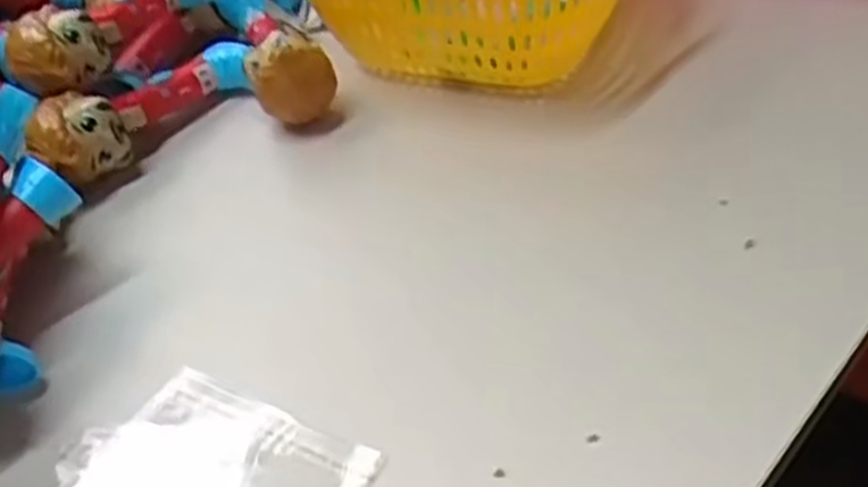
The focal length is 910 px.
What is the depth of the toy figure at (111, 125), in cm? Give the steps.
Endpoints: (26, 150), (248, 78)
Real span ≈ 12.0 cm
Span in the image = sqrt((248 - 26)^2 + (150 - 78)^2) = 233 px
Depth = focal length * real span / span in the image = 910 * 12.0 / 233 = 46.9 cm
